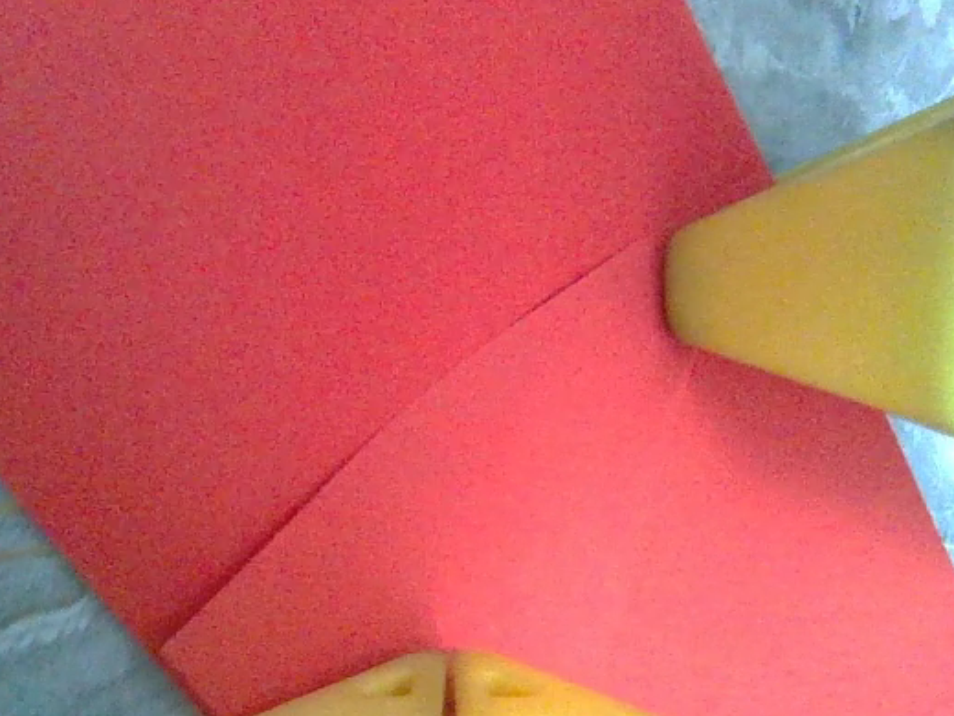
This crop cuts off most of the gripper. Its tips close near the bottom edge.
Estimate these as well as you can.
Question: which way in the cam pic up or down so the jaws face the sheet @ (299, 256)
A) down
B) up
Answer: B)

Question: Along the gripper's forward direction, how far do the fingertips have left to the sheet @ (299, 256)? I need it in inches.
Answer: 0.2 in

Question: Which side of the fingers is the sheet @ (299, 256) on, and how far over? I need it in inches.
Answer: 0.6 in left

